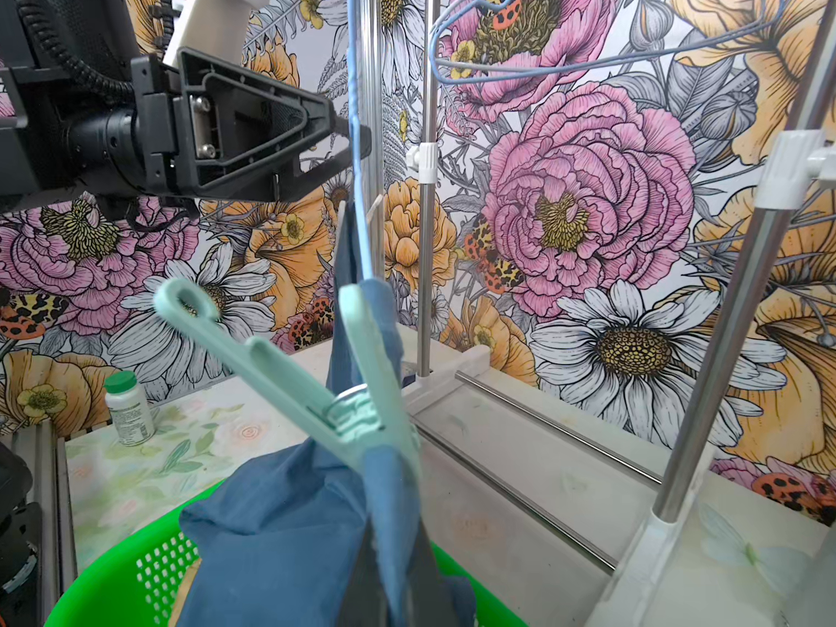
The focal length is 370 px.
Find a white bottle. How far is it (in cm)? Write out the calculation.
Position in the image: (127, 398)
Edge pixels: (116, 373), (141, 443)
Size in pixels = sqrt((141 - 116)^2 + (443 - 373)^2) = 74 px
Physical size ≈ 11.0 cm
Depth = focal length * physical size / size in pixels = 370 * 11.0 / 74 = 55.0 cm
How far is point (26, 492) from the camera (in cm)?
38.3
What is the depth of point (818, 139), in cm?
25.8
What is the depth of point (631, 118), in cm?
52.1
